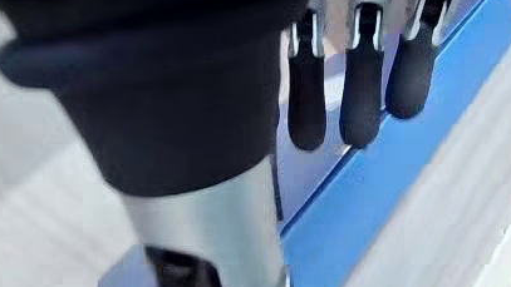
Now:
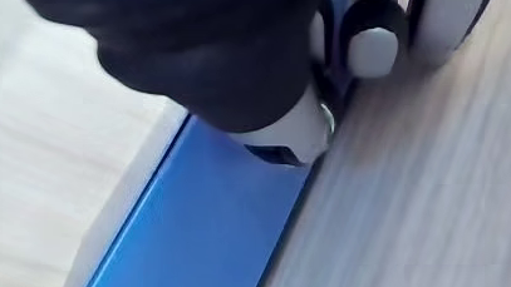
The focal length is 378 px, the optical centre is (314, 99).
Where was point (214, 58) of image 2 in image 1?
on the gripper
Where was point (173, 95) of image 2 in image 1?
on the gripper
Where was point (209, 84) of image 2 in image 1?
on the gripper
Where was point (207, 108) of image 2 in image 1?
on the gripper
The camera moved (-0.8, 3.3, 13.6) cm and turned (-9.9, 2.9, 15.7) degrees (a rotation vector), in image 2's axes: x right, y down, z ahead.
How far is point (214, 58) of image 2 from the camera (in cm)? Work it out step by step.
In image 1: it moves with the camera, so can't triangulate
Estimated depth ~ 6.4 cm
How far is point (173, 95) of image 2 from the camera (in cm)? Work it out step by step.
In image 1: it moves with the camera, so can't triangulate
Estimated depth ~ 7.1 cm
